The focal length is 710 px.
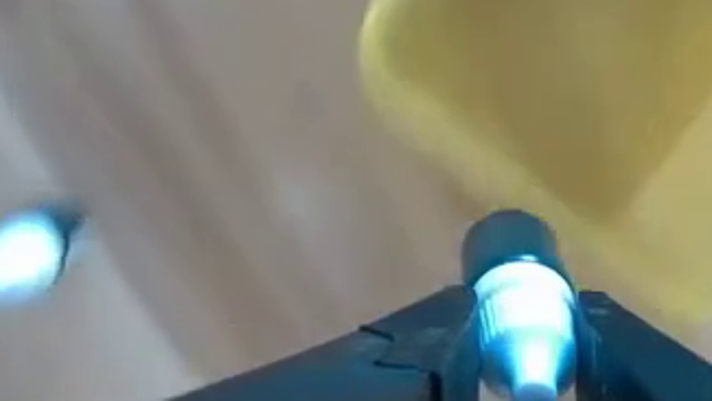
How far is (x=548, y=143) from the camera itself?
0.240 metres

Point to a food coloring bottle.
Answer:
[520,323]

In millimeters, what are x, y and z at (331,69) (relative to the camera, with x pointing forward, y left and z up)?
(230, 7, 42)

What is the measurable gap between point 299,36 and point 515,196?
0.295ft

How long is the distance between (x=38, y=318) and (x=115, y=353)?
0.026 meters

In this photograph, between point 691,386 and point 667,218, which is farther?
point 667,218

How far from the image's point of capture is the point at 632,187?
0.805 feet

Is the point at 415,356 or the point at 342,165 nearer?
the point at 415,356

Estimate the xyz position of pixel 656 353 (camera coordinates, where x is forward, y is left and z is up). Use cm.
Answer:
(7.7, -3.4, -1.8)

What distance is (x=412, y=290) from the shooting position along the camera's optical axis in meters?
0.249

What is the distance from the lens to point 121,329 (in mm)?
245

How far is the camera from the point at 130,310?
0.244 meters

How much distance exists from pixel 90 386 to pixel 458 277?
0.127 m

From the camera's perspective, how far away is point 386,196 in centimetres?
24.1

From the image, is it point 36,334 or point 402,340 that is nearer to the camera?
point 402,340

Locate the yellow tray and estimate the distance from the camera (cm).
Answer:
(671, 86), 23.8 cm

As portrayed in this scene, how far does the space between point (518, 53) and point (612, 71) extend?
35 mm

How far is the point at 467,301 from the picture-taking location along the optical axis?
0.325ft

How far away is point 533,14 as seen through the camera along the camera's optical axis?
23.0 cm
